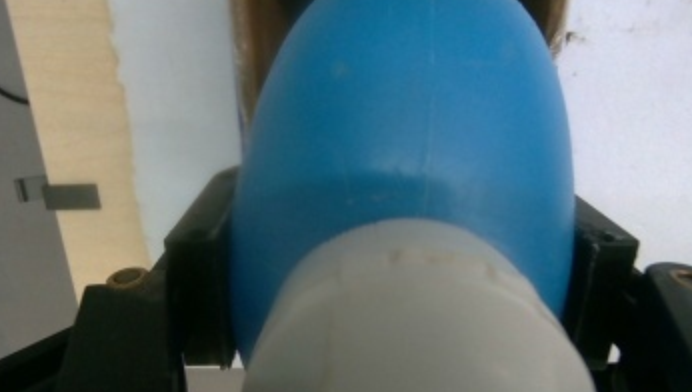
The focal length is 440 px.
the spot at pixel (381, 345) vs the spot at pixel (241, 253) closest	The spot at pixel (381, 345)
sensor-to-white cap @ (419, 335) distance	1.9 in
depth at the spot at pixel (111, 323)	2.4 in
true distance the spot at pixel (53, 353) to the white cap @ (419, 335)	2.3 in
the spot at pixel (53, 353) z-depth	2.6 in
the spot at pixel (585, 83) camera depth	11.5 in
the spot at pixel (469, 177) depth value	2.7 in
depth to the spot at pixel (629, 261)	3.0 in
